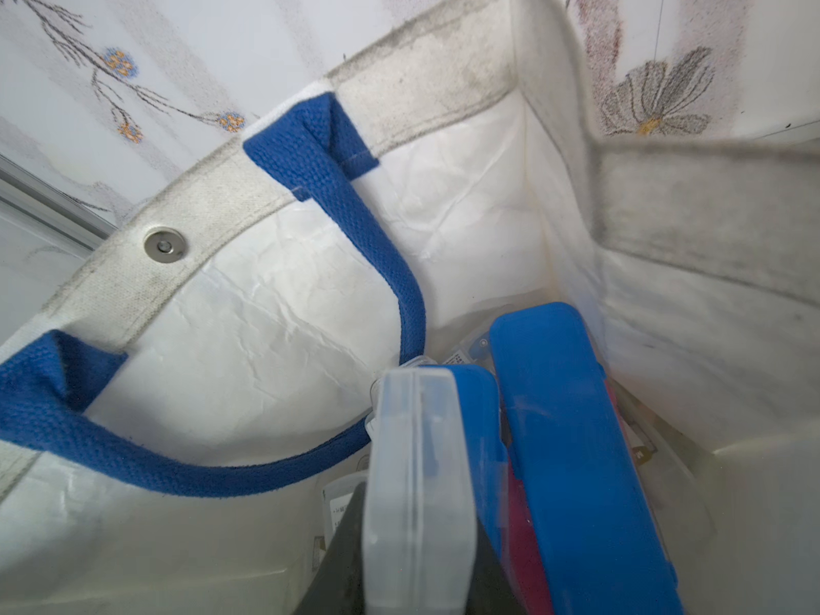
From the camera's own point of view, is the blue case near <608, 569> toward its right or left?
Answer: right
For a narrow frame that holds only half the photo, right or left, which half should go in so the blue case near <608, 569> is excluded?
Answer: left
